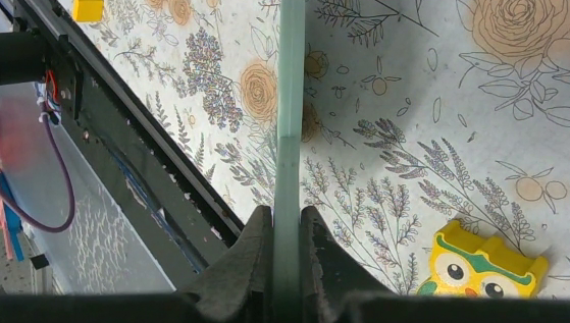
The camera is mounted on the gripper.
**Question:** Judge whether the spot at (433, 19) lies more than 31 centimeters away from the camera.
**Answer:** No

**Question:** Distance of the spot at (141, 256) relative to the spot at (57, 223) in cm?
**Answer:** About 31.3 centimeters

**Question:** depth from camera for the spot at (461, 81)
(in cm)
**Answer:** About 20.5 centimeters

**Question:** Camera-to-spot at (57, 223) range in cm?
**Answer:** About 74.4 centimeters

